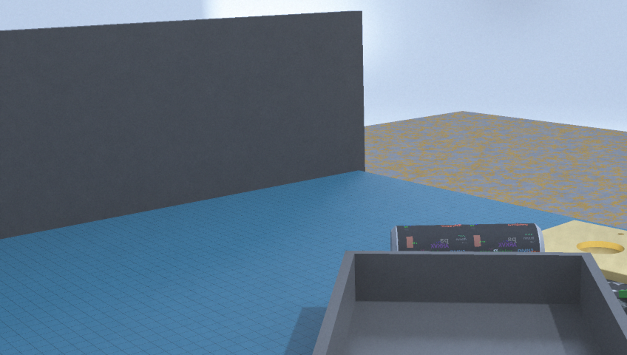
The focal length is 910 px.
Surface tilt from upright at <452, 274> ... 0 deg
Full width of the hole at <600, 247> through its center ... 5cm
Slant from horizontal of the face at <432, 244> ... 54 deg
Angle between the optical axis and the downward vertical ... 78 deg
